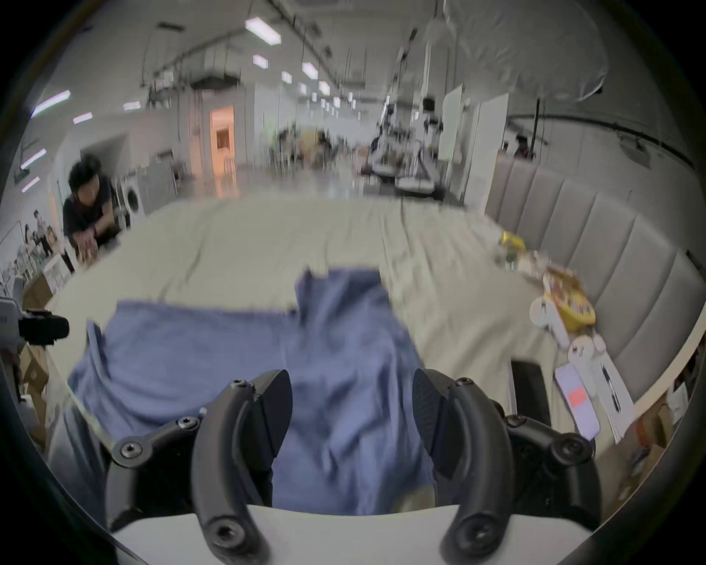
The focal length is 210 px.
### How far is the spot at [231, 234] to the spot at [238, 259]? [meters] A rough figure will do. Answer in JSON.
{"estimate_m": 0.19}

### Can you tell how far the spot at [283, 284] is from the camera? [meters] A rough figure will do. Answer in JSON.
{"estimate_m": 0.41}

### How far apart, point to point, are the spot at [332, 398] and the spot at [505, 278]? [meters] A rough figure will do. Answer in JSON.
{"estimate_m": 0.54}

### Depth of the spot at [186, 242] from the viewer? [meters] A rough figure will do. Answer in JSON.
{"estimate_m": 0.55}

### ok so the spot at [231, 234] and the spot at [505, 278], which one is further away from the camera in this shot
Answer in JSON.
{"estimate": "spot at [231, 234]"}

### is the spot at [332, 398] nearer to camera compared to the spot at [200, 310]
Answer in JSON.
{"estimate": true}

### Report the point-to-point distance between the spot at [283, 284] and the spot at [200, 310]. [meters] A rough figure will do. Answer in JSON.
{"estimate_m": 0.18}

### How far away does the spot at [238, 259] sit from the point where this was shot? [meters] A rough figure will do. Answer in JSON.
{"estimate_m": 0.48}

